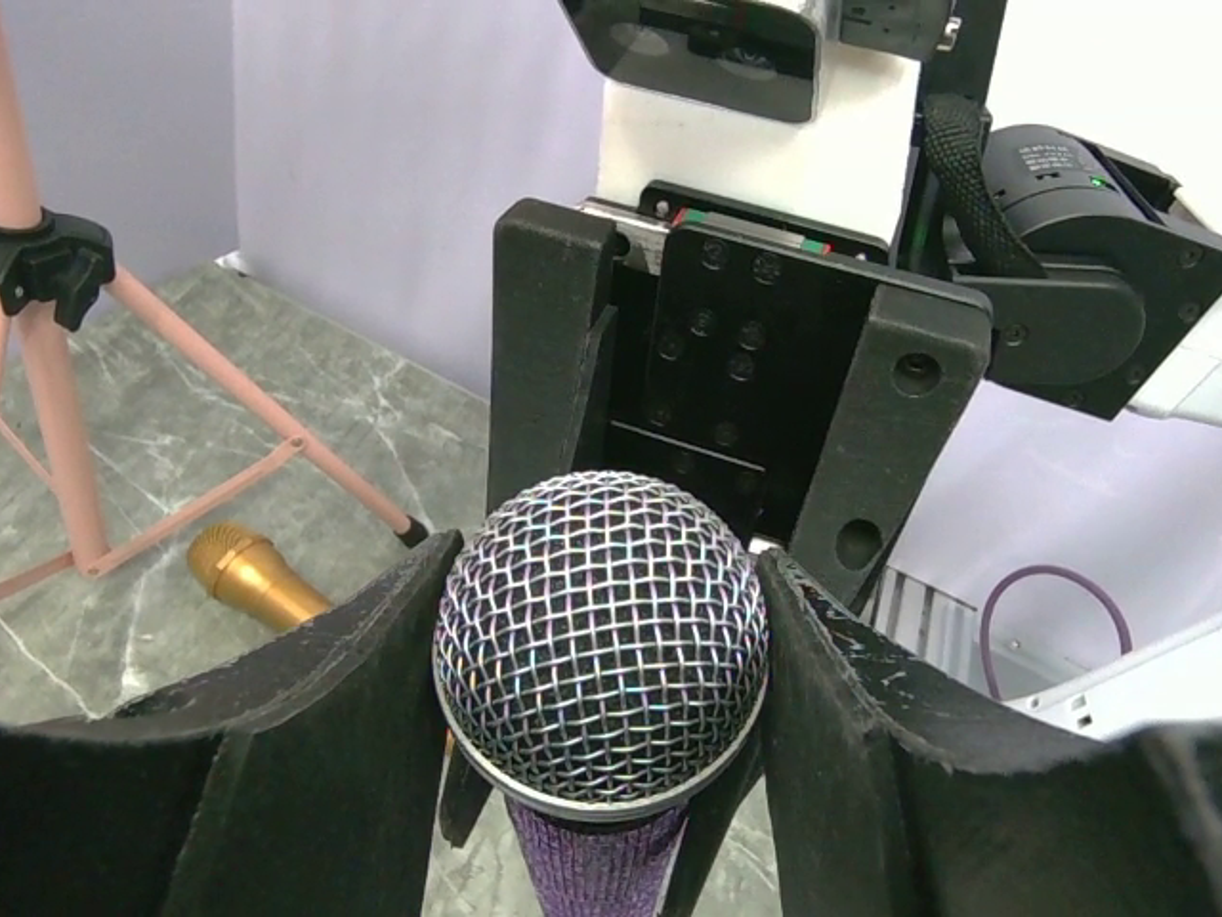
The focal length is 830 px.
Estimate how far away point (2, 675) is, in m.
0.470
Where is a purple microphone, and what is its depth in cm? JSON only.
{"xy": [602, 621], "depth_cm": 10.2}
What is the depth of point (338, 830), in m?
0.086
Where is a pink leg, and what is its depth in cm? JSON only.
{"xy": [125, 287], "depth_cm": 38.1}
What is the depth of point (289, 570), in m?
0.537
